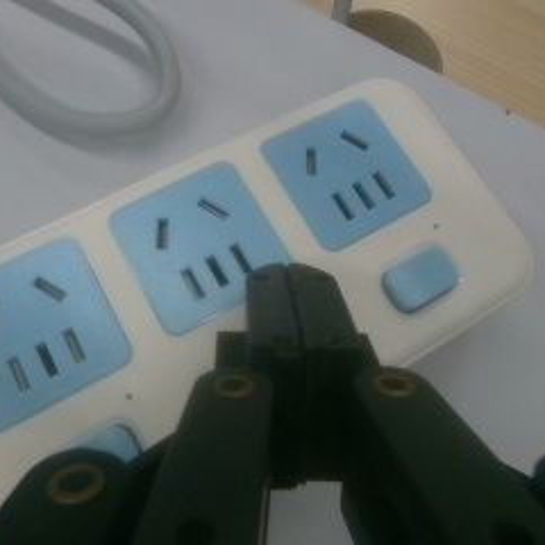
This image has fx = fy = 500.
> If the image is split into two equal columns numbered 0 and 1 from the left, which holds the white power strip, column 0 or column 1?
column 0
> Would the white power strip sit on the right once the photo is rotated through 180 degrees?
yes
